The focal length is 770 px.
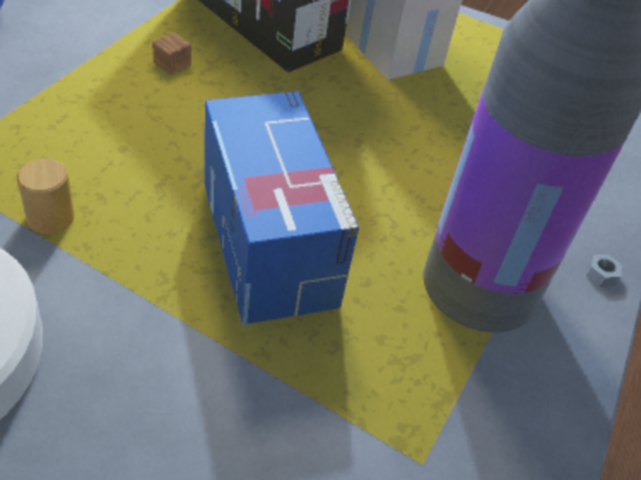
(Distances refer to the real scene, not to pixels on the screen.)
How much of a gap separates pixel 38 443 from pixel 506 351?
27.9 cm

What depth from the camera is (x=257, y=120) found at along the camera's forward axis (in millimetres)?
485

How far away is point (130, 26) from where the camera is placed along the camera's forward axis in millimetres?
671

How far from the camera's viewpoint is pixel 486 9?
1963mm

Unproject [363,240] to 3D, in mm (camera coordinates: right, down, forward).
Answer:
(29, 0, 532)

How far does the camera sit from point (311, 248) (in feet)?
1.427

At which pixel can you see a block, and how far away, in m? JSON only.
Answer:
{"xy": [171, 53], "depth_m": 0.614}

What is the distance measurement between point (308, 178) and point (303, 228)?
4.0cm

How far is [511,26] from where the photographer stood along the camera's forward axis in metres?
0.376

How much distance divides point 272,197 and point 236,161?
36mm

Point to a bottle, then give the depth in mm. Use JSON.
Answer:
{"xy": [568, 84], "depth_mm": 354}

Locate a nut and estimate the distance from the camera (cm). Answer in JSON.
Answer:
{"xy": [605, 265], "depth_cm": 53.8}

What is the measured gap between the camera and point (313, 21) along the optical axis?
0.628m

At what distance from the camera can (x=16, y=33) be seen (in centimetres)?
64.6

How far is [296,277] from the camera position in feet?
1.481

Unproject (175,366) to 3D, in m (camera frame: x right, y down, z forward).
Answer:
(-0.085, 0.074, 0.448)
